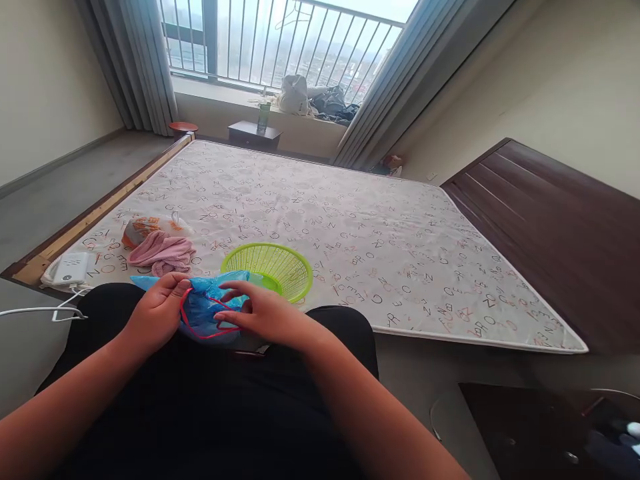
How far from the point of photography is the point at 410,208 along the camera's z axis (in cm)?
159.5

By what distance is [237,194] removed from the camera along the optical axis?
1.063 meters

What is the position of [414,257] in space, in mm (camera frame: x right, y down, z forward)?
(468, 118, 1223)

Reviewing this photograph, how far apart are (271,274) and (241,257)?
184 millimetres

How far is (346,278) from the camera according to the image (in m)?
0.914

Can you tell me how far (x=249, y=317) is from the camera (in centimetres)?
26.5

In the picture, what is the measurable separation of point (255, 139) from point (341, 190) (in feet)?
3.477

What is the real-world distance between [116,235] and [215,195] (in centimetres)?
51.8

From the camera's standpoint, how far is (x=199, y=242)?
29.81 inches

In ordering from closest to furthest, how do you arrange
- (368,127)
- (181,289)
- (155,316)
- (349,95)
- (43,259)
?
(155,316) → (181,289) → (43,259) → (368,127) → (349,95)

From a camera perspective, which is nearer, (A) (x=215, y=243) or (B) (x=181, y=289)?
(B) (x=181, y=289)

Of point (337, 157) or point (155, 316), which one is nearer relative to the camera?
point (155, 316)

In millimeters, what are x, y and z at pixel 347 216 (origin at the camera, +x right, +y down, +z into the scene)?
(148, -177, 1270)

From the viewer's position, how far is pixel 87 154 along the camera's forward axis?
1.280 meters

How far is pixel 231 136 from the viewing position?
163.8 cm

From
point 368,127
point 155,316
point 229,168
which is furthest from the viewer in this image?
point 368,127

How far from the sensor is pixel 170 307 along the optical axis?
8.71 inches

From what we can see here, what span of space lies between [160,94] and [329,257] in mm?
2315

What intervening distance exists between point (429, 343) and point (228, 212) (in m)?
1.289

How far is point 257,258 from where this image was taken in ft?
2.221

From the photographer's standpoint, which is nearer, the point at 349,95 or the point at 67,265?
the point at 67,265

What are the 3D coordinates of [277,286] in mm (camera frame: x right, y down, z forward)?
(-159, 232, 762)

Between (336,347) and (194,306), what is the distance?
0.197 m
